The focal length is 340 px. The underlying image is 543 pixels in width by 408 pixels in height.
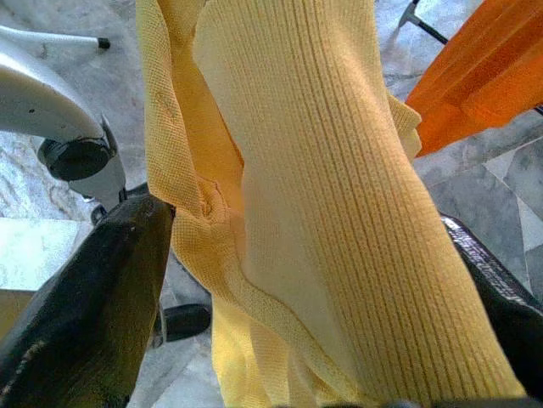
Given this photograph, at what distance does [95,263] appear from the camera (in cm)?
6.3

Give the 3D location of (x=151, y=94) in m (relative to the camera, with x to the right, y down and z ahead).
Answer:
(-0.034, -0.029, 0.095)

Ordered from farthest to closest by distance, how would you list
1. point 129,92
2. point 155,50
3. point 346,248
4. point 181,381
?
point 129,92 → point 181,381 → point 155,50 → point 346,248

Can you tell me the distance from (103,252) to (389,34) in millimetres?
1130

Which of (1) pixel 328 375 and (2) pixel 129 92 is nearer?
(1) pixel 328 375

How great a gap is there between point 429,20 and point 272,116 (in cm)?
120.2

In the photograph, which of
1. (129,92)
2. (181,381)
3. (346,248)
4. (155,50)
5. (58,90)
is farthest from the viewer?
(129,92)

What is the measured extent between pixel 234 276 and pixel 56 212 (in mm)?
846

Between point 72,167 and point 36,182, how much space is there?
1.602 ft

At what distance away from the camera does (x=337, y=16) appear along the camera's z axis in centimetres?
6.2

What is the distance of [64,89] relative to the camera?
14.26 inches

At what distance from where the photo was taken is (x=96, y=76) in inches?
35.19

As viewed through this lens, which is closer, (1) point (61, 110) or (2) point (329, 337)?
(2) point (329, 337)

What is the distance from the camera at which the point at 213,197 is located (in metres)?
0.108

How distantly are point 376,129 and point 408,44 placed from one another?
3.633 feet

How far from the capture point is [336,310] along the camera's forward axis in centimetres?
6.2

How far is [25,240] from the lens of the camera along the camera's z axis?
0.766 meters

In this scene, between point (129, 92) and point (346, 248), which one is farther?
point (129, 92)

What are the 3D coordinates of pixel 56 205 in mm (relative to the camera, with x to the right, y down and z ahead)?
(-504, 12, 793)

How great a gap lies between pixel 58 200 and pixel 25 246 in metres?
0.122

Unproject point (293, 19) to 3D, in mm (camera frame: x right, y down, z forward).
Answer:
(4, -32, 60)

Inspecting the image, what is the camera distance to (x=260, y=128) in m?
0.066

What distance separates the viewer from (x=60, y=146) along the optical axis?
0.400m
